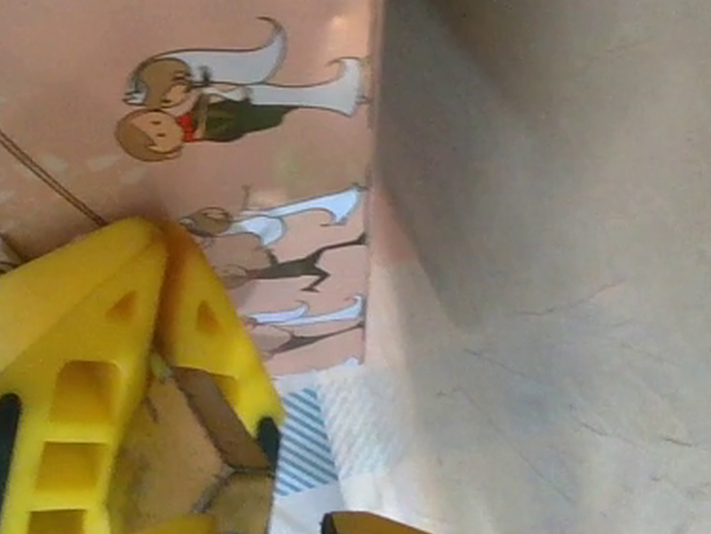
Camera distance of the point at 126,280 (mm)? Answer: Measured from the camera, the point at 126,280 is 116 mm away.
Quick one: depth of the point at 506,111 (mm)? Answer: The estimated depth of the point at 506,111 from the camera is 149 mm.
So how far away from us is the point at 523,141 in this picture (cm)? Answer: The range from the camera to the point at 523,141 is 14.5 cm.
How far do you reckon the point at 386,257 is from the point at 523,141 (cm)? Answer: Going straight from the point at 386,257 to the point at 523,141 covers 12.5 cm.
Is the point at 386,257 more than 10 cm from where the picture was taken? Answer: Yes.
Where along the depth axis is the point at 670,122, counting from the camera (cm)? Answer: Seen from the camera, the point at 670,122 lies at a depth of 10.4 cm.
